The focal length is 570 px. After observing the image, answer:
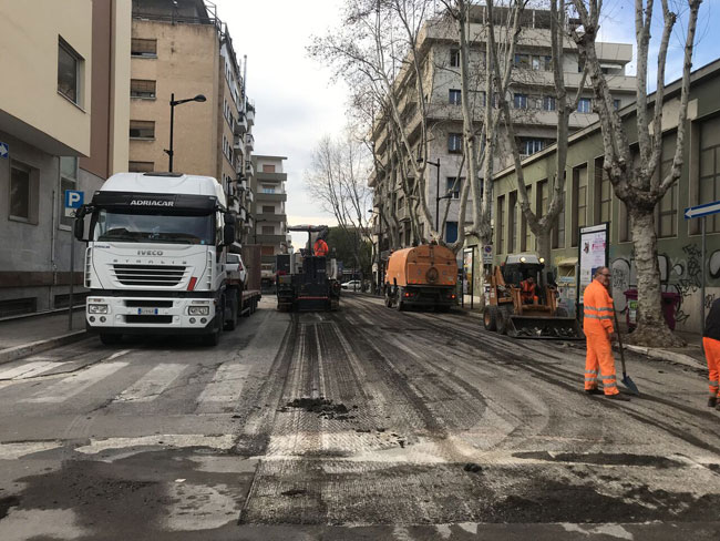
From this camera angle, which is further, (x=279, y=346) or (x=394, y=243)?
(x=394, y=243)

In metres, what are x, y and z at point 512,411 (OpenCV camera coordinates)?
(1.68, 1.56, 6.28)

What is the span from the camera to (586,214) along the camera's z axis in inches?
885

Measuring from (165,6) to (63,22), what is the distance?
2885cm

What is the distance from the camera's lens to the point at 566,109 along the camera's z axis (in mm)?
17625

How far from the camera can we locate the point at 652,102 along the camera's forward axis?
57.8 feet

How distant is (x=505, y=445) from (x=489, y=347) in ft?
23.3

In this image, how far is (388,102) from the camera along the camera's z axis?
1318 inches

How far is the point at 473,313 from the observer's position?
2391 centimetres

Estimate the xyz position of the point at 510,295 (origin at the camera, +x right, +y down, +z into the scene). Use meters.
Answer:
(3.98, 0.66, 15.07)

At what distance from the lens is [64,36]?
608 inches

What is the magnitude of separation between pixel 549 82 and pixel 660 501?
37.4 metres

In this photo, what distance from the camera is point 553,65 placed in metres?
17.7

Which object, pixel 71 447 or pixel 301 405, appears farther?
pixel 301 405

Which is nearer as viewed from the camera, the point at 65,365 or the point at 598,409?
the point at 598,409

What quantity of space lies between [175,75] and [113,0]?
18.0m

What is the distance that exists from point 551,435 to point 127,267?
7.91m

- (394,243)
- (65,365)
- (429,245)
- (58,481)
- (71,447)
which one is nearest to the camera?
(58,481)

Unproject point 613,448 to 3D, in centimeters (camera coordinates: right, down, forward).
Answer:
(223, 156, 500)

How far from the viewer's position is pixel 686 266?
15828 mm

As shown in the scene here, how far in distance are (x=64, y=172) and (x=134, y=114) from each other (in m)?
21.2

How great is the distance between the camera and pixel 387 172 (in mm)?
42875

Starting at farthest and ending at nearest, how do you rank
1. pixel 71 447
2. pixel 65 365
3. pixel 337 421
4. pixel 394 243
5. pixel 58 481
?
pixel 394 243 → pixel 65 365 → pixel 337 421 → pixel 71 447 → pixel 58 481
